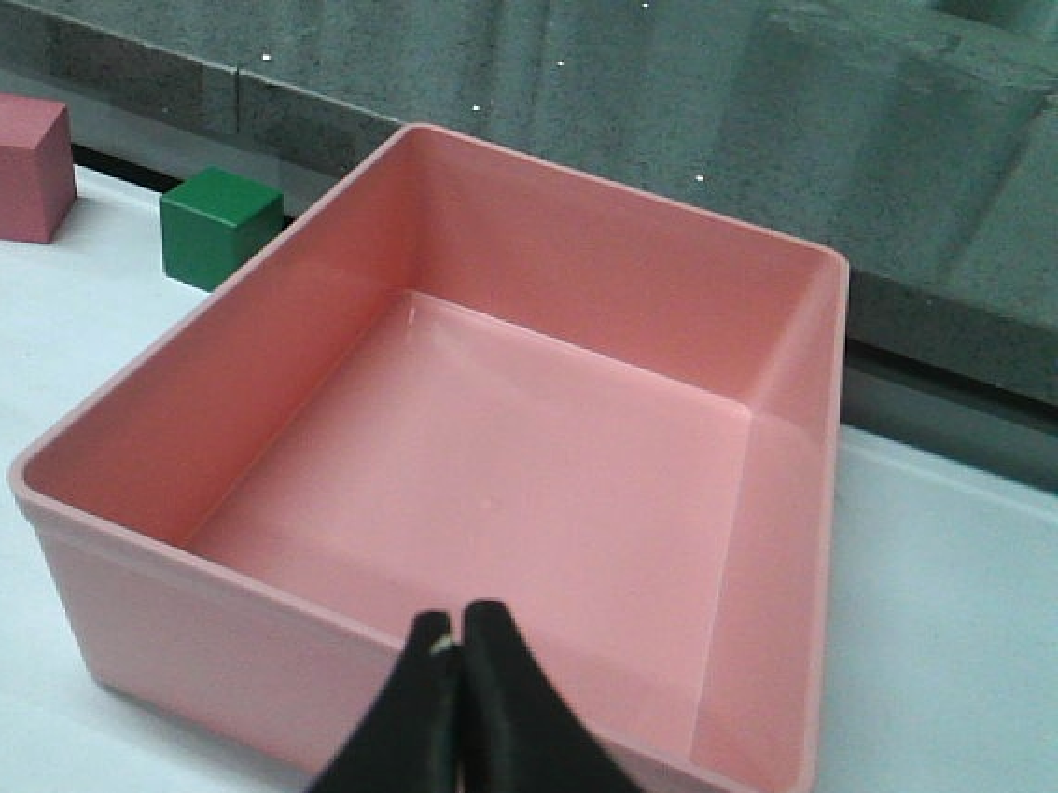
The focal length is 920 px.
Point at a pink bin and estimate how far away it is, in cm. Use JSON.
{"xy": [512, 377], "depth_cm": 49.9}
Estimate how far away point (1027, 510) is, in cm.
49.6
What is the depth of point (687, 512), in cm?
44.3
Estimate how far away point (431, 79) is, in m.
0.563
